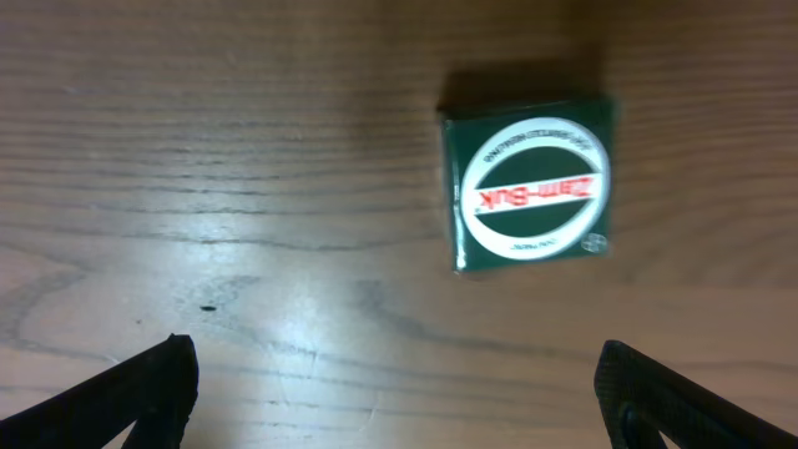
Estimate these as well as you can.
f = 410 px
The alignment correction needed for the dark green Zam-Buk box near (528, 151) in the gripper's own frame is 4.7 cm right and 3.4 cm up.
